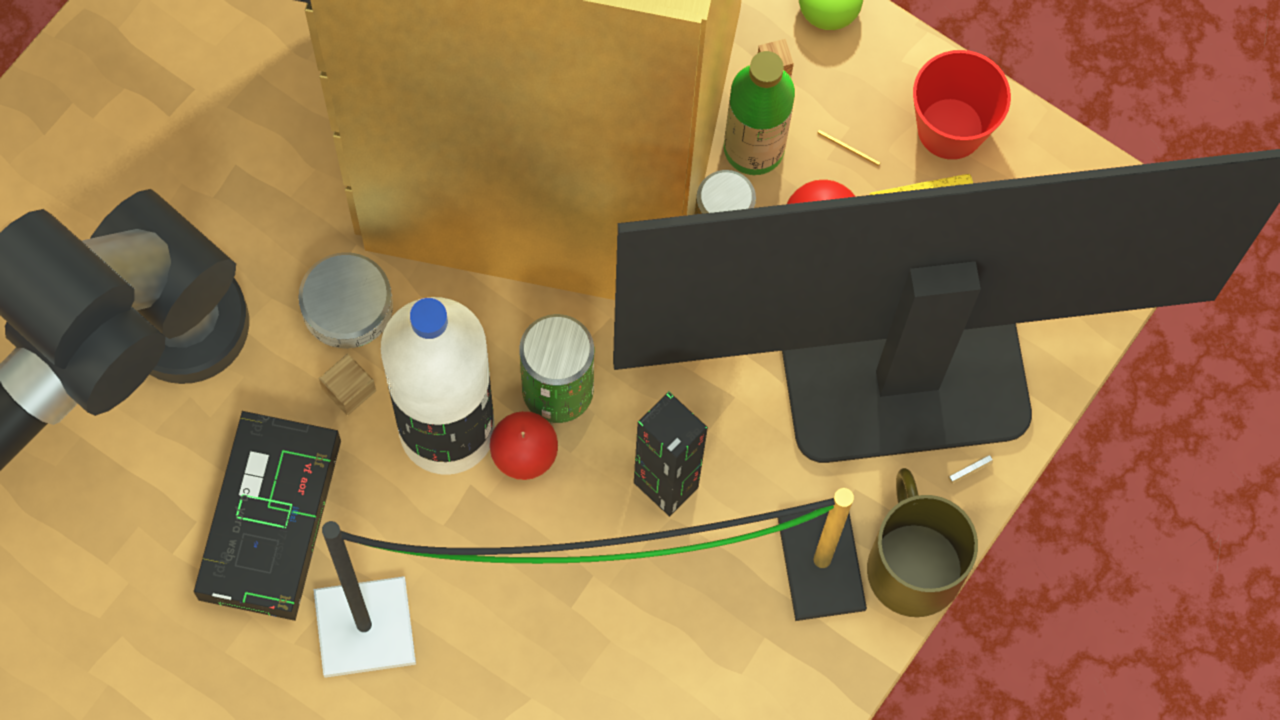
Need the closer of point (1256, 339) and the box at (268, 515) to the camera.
The closer one is the box at (268, 515).
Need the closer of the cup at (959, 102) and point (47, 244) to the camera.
The closer one is point (47, 244).
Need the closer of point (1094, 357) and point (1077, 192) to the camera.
The closer one is point (1077, 192).
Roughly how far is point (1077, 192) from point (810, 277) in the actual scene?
Straight line: 0.24 m.
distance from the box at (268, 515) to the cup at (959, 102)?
Looks like 0.77 m.
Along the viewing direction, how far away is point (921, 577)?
Roughly 2.39 m.
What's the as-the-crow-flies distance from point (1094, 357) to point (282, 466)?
About 0.76 m apart.
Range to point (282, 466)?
Roughly 2.38 m from the viewpoint.
